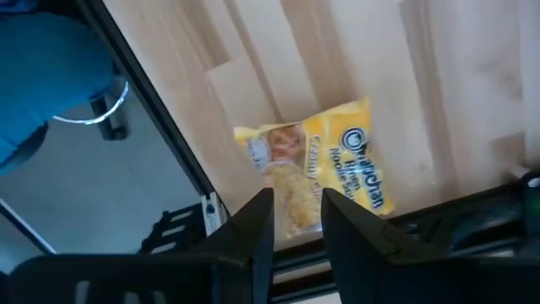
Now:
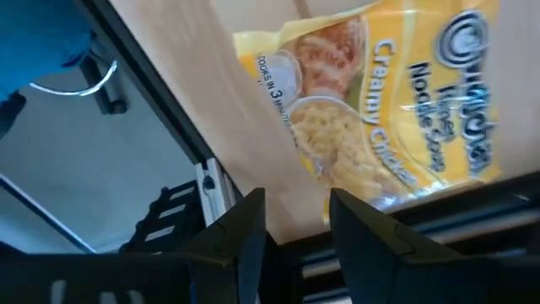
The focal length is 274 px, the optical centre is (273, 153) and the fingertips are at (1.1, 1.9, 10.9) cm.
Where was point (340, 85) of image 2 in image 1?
[292, 156]
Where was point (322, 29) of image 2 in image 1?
[282, 127]
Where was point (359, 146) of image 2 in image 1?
[305, 190]
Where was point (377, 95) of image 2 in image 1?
[314, 162]
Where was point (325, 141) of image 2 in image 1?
[284, 186]
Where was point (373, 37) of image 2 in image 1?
[309, 133]
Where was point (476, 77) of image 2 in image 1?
[362, 157]
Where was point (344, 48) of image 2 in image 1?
[294, 138]
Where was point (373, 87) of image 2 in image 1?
[311, 158]
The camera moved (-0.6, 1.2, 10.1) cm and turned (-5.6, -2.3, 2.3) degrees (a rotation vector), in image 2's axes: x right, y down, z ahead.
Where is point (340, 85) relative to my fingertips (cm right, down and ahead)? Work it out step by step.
In image 1: (292, 156)
Lens distortion: small
With the camera's turn undone = (292, 156) rotated by (5.6, 2.3, -2.3) degrees = (303, 128)
Parallax in y = 128 - 85 = 43 px
Pixels from centre = 128 - 153 = -25 px
Depth = (focal length × move down - pixels from centre × move ahead) / parallax = (274 × 1.2 - (-25) × 10.1) / 43 = (328.8 - (-252.5)) / 43 = 581.3 / 43 = 13.5 cm
Right of the camera = (x - centre x) × depth / focal length = (340 - 273) × 13.5 / 274 = 3.3 cm
Down from the camera = (y - centre y) × depth / focal length = (85 - 153) × 13.5 / 274 = -3.4 cm
From the fingertips = (right, down, depth) - fingertips = (3.3, -3.4, 13.5) - (1.1, 1.9, 10.9) = (2.2, -5.3, 2.6) cm
Would the fingertips close on that exact spot? no
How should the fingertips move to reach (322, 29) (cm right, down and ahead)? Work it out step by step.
In image 1: (282, 127)
Lens distortion: small
With the camera's turn undone = (282, 127) rotated by (5.6, 2.3, -2.3) degrees = (292, 99)
Parallax in y = 99 - 29 = 70 px
Pixels from centre = 99 - 153 = -54 px
Depth = (focal length × move down - pixels from centre × move ahead) / parallax = (274 × 1.2 - (-54) × 10.1) / 70 = (328.8 - (-545.4)) / 70 = 874.2 / 70 = 12.5 cm
Right of the camera = (x - centre x) × depth / focal length = (322 - 273) × 12.5 / 274 = 2.2 cm
Down from the camera = (y - centre y) × depth / focal length = (29 - 153) × 12.5 / 274 = -5.7 cm
From the fingertips = (right, down, depth) - fingertips = (2.2, -5.7, 12.5) - (1.1, 1.9, 10.9) = (1.1, -7.6, 1.6) cm
Would the fingertips close on that exact spot? no
